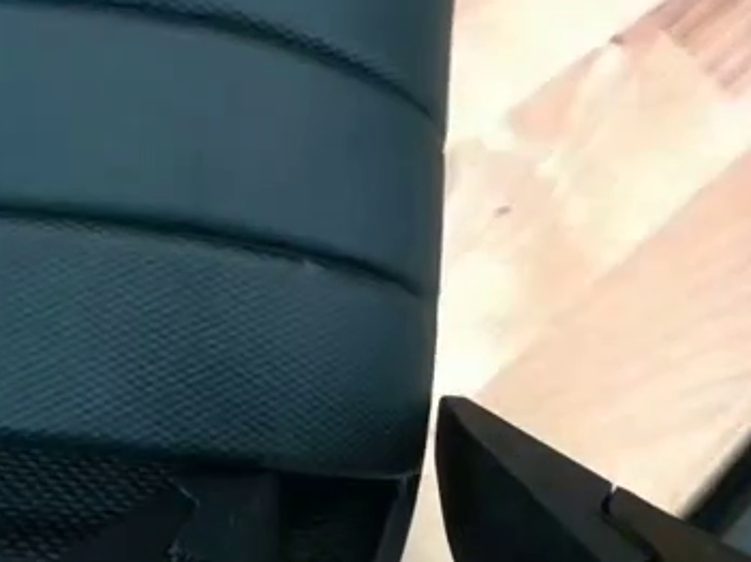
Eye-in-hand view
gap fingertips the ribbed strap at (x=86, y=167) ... 0.055 metres
